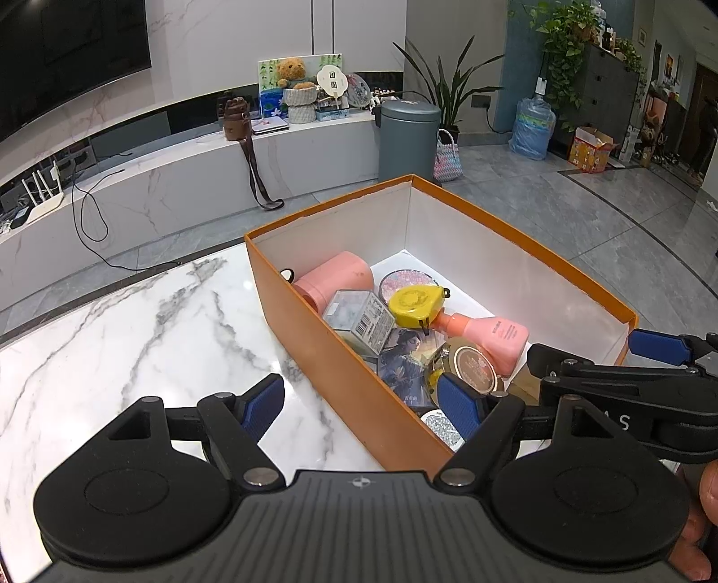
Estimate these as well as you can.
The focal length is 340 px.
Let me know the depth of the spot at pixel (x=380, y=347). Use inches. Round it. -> 12 inches
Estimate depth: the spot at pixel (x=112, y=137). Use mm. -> 1022 millimetres
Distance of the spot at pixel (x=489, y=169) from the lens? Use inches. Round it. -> 67 inches
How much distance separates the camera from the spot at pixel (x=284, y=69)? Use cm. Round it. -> 113 centimetres
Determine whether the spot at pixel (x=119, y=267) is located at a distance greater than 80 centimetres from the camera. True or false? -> true
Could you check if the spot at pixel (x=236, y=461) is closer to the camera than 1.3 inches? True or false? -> false
